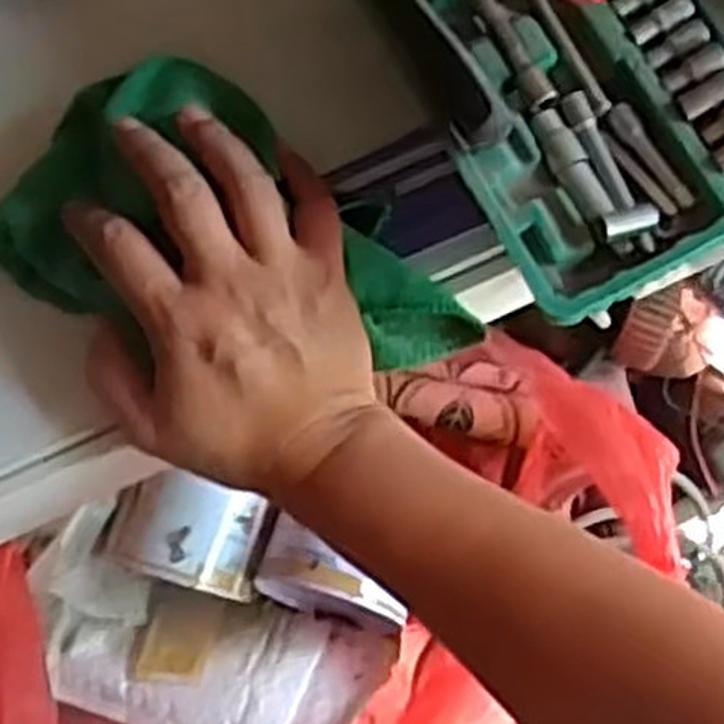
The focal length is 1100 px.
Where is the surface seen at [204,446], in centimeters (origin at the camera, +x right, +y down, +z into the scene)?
(-6.2, 3.4, 44.0)

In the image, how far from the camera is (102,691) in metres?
0.648

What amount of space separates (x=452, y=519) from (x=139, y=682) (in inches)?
12.25

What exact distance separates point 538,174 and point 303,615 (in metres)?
0.363

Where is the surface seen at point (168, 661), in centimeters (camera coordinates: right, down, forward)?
(-11.2, 17.5, 65.1)

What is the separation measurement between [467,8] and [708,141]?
109 mm

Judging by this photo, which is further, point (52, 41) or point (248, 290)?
point (52, 41)

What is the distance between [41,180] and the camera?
0.481 meters

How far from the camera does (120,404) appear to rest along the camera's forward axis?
444mm

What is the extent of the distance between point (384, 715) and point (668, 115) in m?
0.413

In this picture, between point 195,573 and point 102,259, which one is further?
point 195,573

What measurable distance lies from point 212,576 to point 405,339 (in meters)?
0.226

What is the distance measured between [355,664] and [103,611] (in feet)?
0.495

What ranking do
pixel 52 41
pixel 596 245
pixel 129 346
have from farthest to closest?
pixel 52 41, pixel 129 346, pixel 596 245

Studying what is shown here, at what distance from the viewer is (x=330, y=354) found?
0.447 meters

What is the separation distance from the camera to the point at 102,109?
47.5 cm

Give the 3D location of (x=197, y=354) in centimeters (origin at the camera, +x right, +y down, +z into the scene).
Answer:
(-6.3, -0.3, 43.2)

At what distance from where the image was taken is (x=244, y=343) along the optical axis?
0.432 meters

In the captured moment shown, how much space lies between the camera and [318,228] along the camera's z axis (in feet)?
1.477

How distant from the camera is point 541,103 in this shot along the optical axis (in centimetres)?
41.5

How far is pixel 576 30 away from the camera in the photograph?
420mm

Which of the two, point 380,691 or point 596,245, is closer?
point 596,245

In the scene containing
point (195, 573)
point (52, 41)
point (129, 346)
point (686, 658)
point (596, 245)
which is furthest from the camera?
point (195, 573)
